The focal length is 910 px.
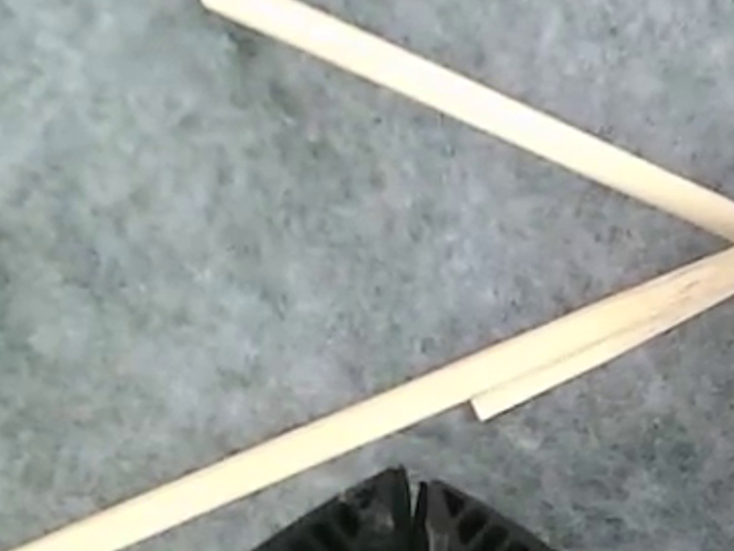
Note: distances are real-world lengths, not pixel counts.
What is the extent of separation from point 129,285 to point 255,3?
0.043 metres

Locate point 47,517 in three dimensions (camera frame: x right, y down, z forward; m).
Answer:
(-0.044, 0.034, 0.133)

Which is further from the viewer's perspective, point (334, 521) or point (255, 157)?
point (255, 157)

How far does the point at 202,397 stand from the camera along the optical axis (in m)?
0.136

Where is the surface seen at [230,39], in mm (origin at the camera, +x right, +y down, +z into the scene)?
(-19, -33, 139)

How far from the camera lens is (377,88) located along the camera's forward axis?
14.2 centimetres

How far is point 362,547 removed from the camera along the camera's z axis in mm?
111

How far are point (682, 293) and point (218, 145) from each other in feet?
0.249

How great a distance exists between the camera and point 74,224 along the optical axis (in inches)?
5.32

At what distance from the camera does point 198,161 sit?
138 millimetres

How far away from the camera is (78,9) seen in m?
0.136

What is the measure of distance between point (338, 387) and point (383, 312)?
13 mm

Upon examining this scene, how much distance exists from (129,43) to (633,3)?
7.7 centimetres

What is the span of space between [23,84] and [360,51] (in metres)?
0.046

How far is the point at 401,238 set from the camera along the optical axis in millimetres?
141

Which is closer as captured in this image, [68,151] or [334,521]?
[334,521]

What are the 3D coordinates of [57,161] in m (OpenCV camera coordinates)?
(-0.042, -0.015, 0.135)

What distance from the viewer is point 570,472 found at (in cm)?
14.3

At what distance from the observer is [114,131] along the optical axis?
0.136 meters

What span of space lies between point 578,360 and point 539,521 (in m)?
0.027

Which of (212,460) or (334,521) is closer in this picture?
(334,521)
